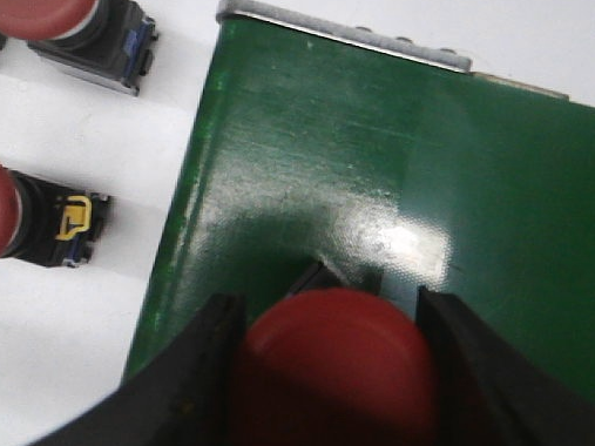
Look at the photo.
Prompt: Please compute the straight-line distance between the spot at (548, 399) and the spot at (333, 321).
(A) 6 centimetres
(B) 4 centimetres
Response: (B) 4 centimetres

Prompt: how far away is the spot at (378, 243) from the spot at (127, 427)
(A) 11 centimetres
(B) 7 centimetres
(C) 5 centimetres
(D) 17 centimetres
Response: (A) 11 centimetres

Prompt: how far away is the spot at (1, 150) from the camera in this shot
(A) 24 centimetres
(B) 45 centimetres
Response: (A) 24 centimetres

Prompt: Not the pixel distance, the real one: how far is the spot at (86, 187) from the spot at (472, 207)?
(A) 33 centimetres
(B) 151 centimetres
(C) 16 centimetres
(D) 71 centimetres
Response: (C) 16 centimetres

Prompt: Let me know the depth of the spot at (86, 187).
(A) 24 centimetres
(B) 7 centimetres
(C) 13 centimetres
Response: (A) 24 centimetres

Prompt: Guess how far the spot at (333, 321) is from the lens.
(A) 41 centimetres
(B) 11 centimetres
(C) 26 centimetres
(D) 17 centimetres
Response: (B) 11 centimetres

Prompt: What is the distance between the camera and the spot at (127, 427)?
(A) 7 centimetres
(B) 19 centimetres
(C) 12 centimetres
Response: (A) 7 centimetres

Prompt: From where this photo was taken, how far away is the spot at (548, 399)?
(A) 8 centimetres
(B) 4 centimetres
(C) 2 centimetres
(D) 1 centimetre
Response: (A) 8 centimetres

